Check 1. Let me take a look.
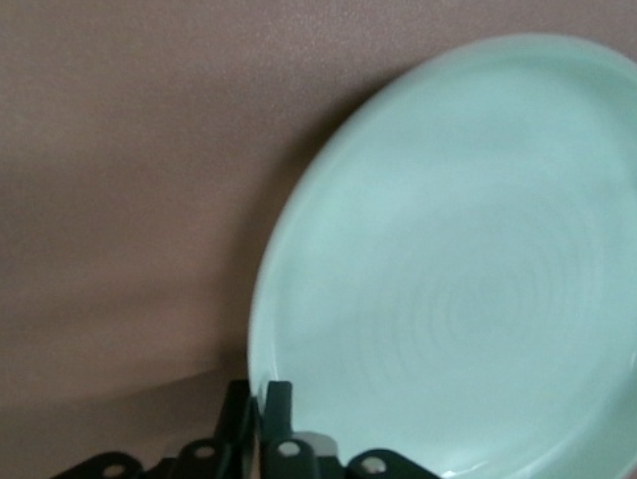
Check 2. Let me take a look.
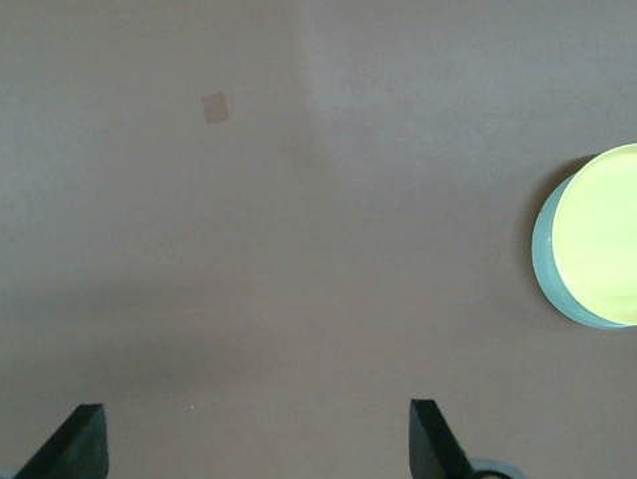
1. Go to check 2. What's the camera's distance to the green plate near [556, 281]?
About 53.3 cm.
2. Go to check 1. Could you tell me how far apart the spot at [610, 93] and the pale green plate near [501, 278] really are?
Roughly 7.0 cm in a straight line.
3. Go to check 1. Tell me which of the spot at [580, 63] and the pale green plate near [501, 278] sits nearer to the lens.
The spot at [580, 63] is nearer the lens.
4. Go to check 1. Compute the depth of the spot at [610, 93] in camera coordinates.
16.9 cm or so.
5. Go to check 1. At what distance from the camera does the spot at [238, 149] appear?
That's 14.7 cm.
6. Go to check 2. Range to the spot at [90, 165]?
Roughly 51.7 cm from the viewpoint.
